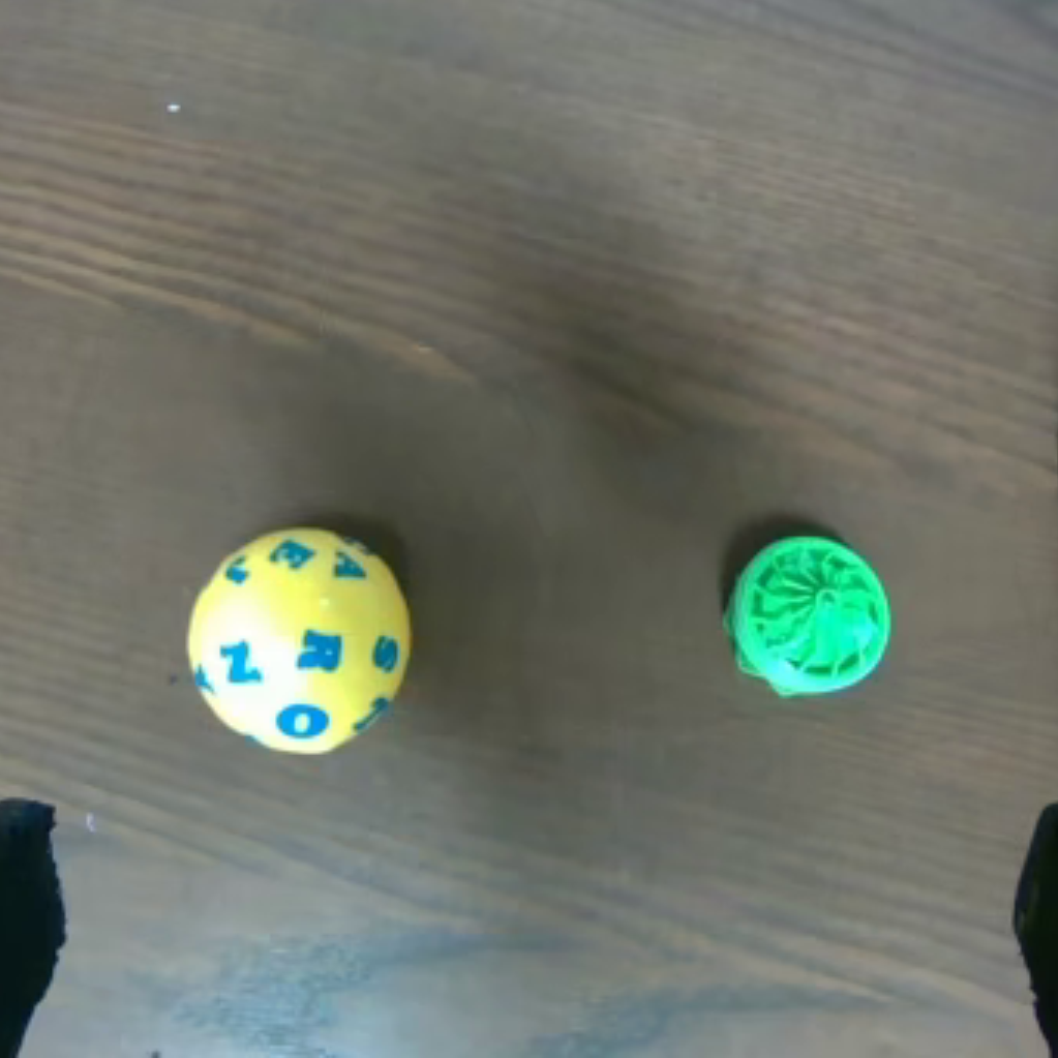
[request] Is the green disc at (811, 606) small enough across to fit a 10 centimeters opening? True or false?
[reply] True
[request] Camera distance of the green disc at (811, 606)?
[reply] Approx. 32.6 centimeters
